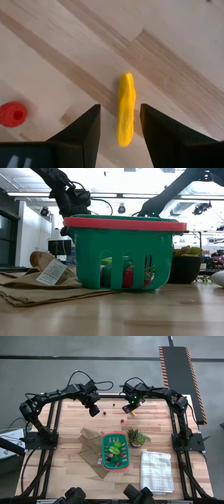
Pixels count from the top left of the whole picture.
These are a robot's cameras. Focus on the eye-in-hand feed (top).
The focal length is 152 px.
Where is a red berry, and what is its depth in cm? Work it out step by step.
Location: (12, 114)
Edge pixels: (12, 101), (12, 127)
Size in the image = 127 - 101 = 26 px
Actual size ≈ 2.3 cm
Distance from the camera = focal length * actual size / size in the image = 152 * 2.3 / 26 = 13.4 cm
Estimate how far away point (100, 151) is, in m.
0.15
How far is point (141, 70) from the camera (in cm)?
11.9
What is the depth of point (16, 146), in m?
0.04
